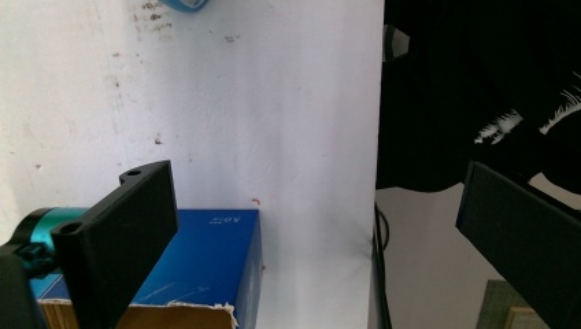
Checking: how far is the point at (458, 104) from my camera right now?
39.7cm

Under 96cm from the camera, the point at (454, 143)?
Yes

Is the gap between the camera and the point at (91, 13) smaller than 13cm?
No

